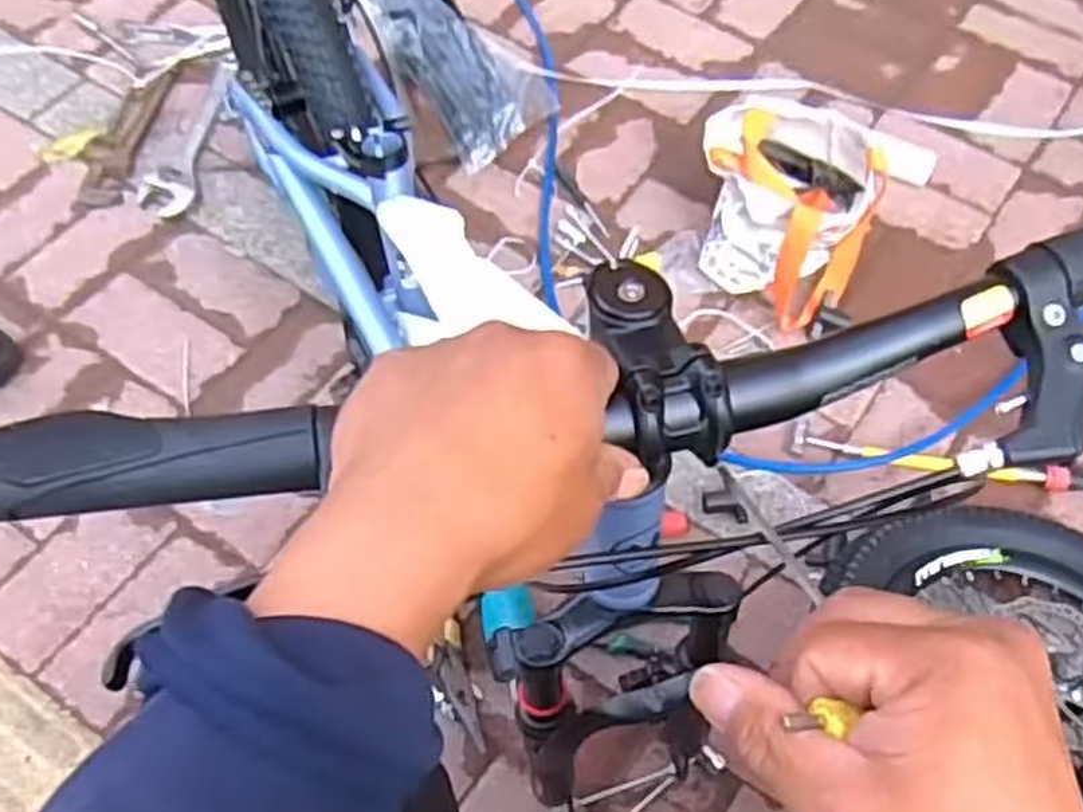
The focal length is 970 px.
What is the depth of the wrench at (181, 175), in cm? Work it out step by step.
Opposite edges: (234, 64), (138, 206)
Real size parallel to the image plane ~ 21.7 cm
Size in the image = sqrt((234 - 138)**2 + (206 - 64)**2) = 171 px
Depth = focal length * real size / size in the image = 970 * 21.7 / 171 = 123.1 cm
